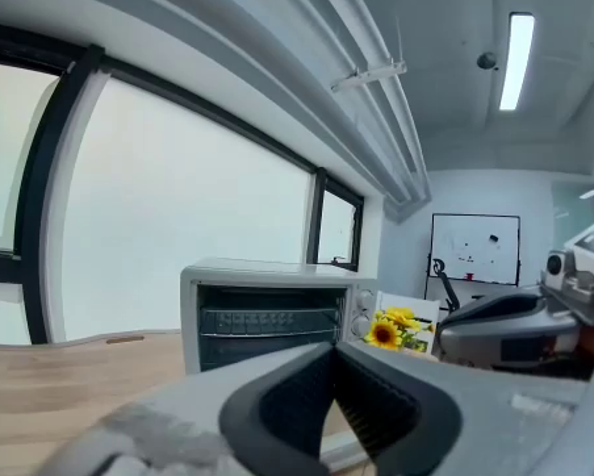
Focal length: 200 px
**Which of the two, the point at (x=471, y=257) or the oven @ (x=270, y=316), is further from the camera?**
the point at (x=471, y=257)

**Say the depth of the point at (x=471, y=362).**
about 0.09 meters

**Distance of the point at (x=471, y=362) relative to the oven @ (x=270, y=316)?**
about 0.38 meters

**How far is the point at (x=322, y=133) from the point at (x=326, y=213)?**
about 0.83 meters

